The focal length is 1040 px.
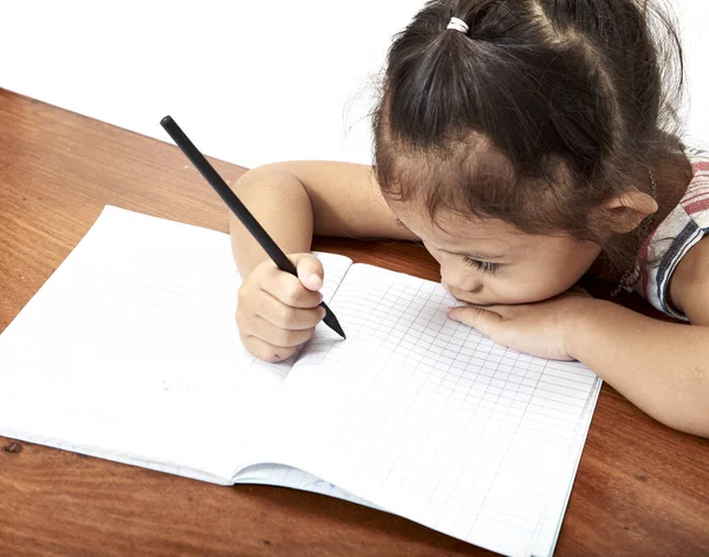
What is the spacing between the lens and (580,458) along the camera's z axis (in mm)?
754

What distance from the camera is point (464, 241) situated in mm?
771

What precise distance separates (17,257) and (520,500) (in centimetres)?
49

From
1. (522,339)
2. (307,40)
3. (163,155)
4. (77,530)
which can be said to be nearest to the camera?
(77,530)

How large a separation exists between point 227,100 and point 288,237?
0.38 metres

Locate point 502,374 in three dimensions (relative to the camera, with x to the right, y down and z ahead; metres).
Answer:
(0.12, 0.08, 0.82)

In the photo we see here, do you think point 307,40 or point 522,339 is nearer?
point 522,339

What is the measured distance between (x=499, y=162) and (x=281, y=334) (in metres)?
0.21

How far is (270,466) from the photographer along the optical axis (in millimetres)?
723

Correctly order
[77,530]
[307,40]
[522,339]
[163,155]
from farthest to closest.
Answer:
1. [307,40]
2. [163,155]
3. [522,339]
4. [77,530]

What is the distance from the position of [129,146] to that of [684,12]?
623 millimetres

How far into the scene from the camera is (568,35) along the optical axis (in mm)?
720

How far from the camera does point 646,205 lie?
2.55ft

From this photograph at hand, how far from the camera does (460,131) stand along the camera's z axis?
0.71 m

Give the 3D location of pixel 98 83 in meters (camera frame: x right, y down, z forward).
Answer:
(-0.31, -0.23, 1.24)

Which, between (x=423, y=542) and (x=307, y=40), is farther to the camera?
(x=307, y=40)

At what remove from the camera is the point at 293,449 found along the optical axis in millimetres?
713

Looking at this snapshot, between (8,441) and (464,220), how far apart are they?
0.36 metres

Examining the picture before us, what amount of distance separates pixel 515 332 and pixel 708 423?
16 centimetres

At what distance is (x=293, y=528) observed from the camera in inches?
27.3

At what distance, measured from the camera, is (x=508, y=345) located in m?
0.85

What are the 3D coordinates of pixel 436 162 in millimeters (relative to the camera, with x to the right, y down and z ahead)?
(58, -82, 732)

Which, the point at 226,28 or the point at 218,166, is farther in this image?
the point at 226,28
